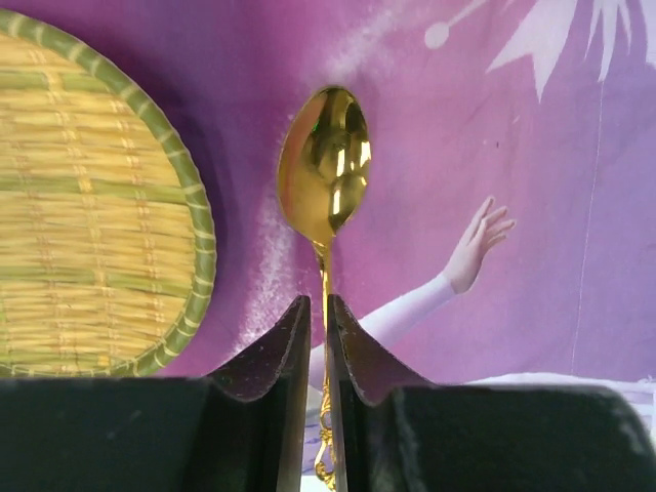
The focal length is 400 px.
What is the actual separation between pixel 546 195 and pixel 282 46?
0.13m

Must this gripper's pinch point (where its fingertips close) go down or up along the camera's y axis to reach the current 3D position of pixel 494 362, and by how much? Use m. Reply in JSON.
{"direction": "down", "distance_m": 0.040}

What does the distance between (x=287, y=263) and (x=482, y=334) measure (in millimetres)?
107

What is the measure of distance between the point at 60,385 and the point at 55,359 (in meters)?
0.21

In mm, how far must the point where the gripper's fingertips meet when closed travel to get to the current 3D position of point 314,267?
50

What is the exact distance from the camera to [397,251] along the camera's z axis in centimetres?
19.4

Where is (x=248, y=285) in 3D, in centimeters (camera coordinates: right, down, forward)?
(-4.0, 1.8, 20.2)

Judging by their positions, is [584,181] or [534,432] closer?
[534,432]

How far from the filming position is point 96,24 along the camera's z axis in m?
0.16

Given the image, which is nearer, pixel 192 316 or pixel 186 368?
pixel 192 316

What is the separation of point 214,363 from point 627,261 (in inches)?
8.52

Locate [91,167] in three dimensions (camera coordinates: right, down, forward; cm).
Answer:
(-10.4, -3.6, 17.5)

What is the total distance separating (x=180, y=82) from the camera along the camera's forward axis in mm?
169

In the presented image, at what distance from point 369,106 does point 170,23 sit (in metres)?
0.09

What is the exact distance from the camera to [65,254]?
0.19 metres

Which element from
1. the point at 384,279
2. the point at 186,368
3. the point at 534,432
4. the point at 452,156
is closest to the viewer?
the point at 534,432

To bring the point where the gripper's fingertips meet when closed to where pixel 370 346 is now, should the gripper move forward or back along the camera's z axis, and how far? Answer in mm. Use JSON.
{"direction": "back", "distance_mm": 52}

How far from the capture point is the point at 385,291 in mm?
201

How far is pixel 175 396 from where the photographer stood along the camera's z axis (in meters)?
0.03

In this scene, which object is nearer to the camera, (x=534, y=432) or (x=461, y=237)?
(x=534, y=432)

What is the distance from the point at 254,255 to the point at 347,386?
130mm

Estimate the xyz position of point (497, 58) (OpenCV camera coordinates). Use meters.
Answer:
(0.070, -0.078, 0.163)

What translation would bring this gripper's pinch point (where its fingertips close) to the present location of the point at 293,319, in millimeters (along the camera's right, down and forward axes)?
(-6, 1, -30)

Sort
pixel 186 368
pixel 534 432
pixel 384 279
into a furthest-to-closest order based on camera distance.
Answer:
pixel 186 368 > pixel 384 279 > pixel 534 432

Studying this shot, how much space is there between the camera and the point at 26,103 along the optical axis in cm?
16.5

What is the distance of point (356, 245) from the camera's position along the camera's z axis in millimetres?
193

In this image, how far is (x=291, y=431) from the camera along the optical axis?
0.09 meters
